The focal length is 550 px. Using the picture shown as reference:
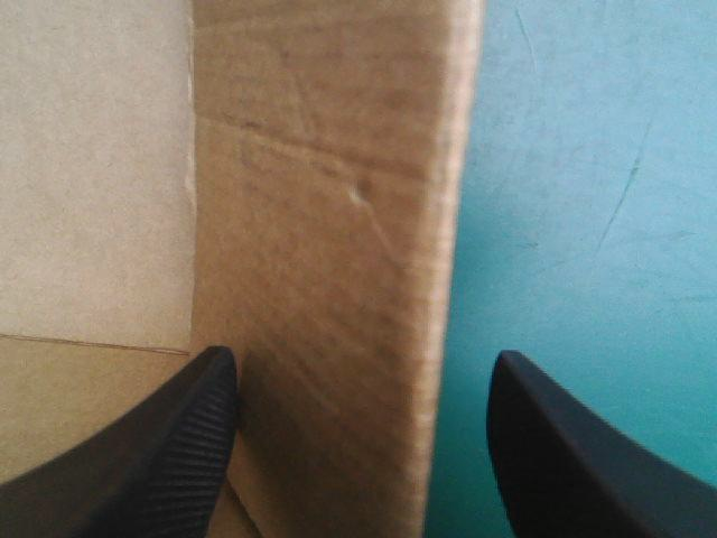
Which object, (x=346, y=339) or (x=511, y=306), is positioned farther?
(x=511, y=306)

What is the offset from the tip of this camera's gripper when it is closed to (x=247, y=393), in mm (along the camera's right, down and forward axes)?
(-28, 4, 11)

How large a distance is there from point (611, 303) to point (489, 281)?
0.039m

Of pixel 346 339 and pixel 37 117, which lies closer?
pixel 346 339

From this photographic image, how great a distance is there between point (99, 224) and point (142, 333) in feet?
0.127

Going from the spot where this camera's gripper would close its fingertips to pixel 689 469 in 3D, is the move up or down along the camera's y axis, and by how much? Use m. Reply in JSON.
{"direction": "down", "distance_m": 0.045}

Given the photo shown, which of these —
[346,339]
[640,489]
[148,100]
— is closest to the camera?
[640,489]

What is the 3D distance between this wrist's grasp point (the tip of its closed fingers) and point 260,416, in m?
0.025

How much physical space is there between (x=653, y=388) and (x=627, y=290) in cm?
3.5

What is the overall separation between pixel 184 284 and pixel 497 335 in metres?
0.104

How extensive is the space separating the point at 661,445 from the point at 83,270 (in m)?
0.201

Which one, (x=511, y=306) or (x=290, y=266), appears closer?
(x=290, y=266)

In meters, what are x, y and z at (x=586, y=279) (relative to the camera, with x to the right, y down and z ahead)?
(0.073, 0.012, 0.176)

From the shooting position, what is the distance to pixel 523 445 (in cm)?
10.0

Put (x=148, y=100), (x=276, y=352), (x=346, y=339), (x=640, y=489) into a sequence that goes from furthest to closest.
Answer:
1. (x=148, y=100)
2. (x=276, y=352)
3. (x=346, y=339)
4. (x=640, y=489)

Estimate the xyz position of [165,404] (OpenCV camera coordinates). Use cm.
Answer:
(-3.2, 2.7, 9.2)

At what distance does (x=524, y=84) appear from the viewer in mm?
164

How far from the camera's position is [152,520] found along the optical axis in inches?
3.03

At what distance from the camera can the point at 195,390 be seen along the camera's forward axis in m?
0.097

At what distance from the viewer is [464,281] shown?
0.179 m

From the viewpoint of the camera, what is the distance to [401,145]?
7.8cm

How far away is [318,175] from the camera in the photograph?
98 mm

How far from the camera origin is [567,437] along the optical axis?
0.085 metres

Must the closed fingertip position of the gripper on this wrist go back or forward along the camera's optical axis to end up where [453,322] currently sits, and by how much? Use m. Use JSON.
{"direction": "forward", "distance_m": 0.060}

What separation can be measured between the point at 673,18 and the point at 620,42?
15 mm

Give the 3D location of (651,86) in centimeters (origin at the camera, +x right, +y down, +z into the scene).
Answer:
(8.5, -4.5, 16.2)

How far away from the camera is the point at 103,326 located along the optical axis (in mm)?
187
